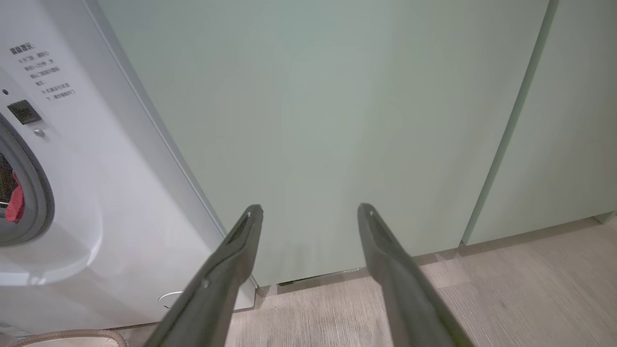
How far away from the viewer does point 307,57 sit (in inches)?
9.21

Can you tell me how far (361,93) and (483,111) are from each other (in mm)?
171

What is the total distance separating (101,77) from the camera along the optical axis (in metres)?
0.214

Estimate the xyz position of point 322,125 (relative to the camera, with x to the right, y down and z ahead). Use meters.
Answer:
(0.015, -0.083, 0.283)

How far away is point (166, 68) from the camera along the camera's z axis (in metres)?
0.223

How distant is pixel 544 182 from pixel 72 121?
2.240 feet

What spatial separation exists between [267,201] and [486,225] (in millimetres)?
432

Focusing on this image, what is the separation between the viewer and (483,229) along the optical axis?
1.539 ft

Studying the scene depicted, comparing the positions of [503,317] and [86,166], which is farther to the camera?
[503,317]

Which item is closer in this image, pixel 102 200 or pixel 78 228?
pixel 102 200

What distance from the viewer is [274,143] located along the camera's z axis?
0.951ft

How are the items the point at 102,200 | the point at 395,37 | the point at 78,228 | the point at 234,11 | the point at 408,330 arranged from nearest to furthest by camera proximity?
the point at 408,330 < the point at 234,11 < the point at 395,37 < the point at 102,200 < the point at 78,228

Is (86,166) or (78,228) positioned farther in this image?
(78,228)

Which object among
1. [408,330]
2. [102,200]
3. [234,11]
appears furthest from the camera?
[102,200]

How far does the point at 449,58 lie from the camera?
0.252m

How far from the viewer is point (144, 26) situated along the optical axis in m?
0.199

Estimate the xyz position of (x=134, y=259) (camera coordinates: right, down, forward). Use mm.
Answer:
(-283, 104, 374)

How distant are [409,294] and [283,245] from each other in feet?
1.189

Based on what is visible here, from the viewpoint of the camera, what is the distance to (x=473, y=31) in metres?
0.237

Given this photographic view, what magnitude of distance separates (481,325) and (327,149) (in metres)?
0.484

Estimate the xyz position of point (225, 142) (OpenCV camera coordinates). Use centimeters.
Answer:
(-10.0, -6.2, 28.1)

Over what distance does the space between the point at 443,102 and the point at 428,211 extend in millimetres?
195

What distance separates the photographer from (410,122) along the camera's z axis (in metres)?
0.297
